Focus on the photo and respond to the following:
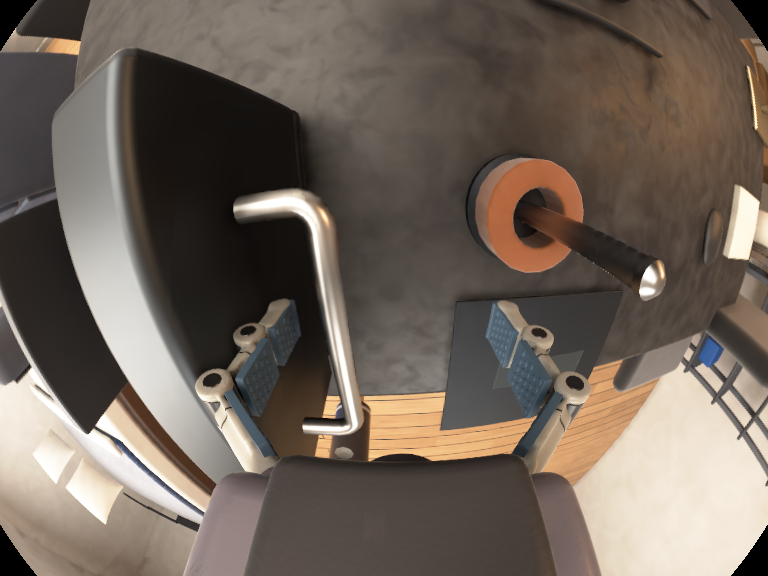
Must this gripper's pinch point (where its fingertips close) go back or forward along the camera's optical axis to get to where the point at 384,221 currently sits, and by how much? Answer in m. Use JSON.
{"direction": "forward", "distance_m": 0.114}

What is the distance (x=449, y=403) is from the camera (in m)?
0.355

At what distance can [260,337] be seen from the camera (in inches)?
4.19

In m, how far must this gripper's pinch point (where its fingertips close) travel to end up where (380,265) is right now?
0.140

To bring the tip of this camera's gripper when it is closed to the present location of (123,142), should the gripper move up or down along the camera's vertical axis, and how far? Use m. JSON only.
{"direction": "up", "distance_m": 0.058}

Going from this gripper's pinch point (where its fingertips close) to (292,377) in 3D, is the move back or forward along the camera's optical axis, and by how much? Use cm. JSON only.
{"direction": "forward", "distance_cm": 3.7}

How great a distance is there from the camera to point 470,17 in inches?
6.16

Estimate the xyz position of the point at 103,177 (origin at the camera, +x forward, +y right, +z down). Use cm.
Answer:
(4.5, -8.3, -3.3)

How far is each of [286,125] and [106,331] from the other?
0.577 feet

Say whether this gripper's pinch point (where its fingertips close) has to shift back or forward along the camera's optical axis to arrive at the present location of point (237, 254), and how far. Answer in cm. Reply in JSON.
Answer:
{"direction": "back", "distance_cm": 2.4}

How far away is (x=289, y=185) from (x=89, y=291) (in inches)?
5.98

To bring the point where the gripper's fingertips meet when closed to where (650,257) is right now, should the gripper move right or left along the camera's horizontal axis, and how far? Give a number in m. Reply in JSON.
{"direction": "right", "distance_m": 0.123}

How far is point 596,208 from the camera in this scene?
0.238 meters

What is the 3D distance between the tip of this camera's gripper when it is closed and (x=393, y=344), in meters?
0.185

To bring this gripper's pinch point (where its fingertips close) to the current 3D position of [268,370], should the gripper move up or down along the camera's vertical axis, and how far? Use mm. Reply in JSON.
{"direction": "down", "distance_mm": 18}

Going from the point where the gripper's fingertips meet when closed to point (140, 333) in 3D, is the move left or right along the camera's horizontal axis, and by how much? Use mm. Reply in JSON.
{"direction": "left", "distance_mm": 92}

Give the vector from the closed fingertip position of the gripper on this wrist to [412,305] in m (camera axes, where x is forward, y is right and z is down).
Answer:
(0.154, 0.026, 0.002)

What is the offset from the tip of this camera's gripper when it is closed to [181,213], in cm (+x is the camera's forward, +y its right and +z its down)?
(-6.5, -7.6, -4.3)

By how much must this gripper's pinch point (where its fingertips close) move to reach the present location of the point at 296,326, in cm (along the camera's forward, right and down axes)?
(0.1, -5.2, 0.4)

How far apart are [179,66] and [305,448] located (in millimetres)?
241
